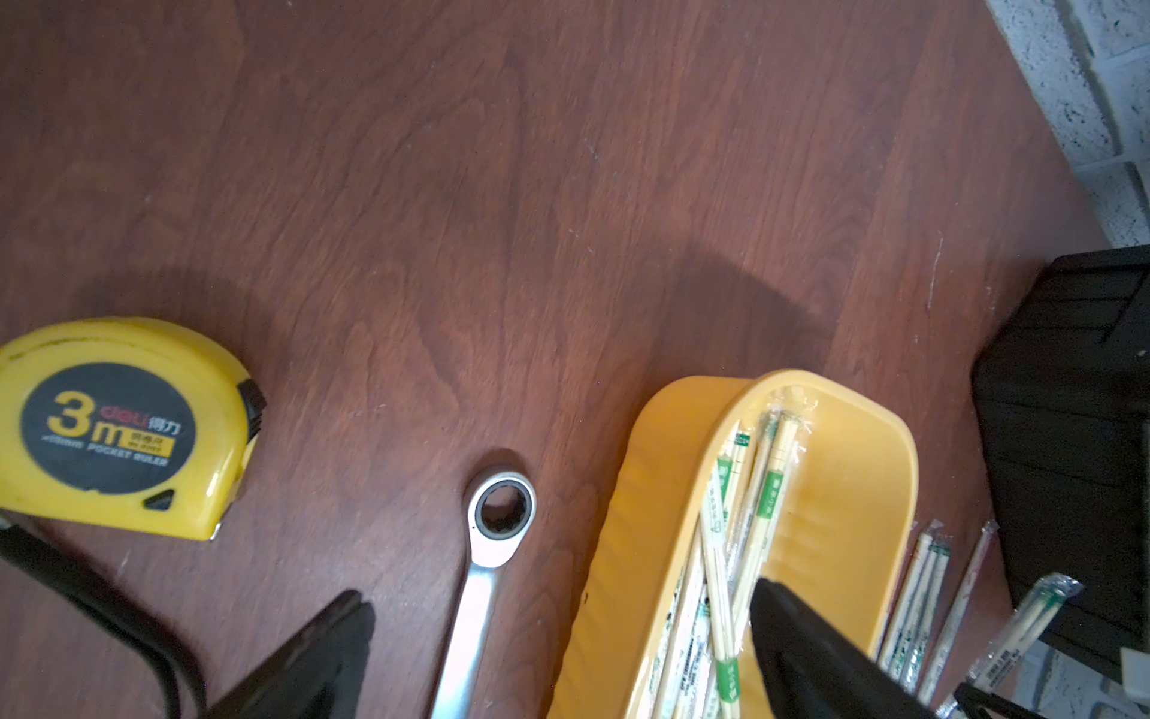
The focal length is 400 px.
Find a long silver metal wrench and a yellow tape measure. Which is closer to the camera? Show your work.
Long silver metal wrench: at (501, 505), depth ~ 18.5 cm
Yellow tape measure: at (129, 405), depth ~ 10.8 cm
Comparison: 10.8 < 18.5
Closer: yellow tape measure
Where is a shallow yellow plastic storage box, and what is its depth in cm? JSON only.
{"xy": [844, 528], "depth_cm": 23.9}
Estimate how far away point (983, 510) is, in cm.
40.9
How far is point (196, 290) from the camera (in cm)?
13.1
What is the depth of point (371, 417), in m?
0.16
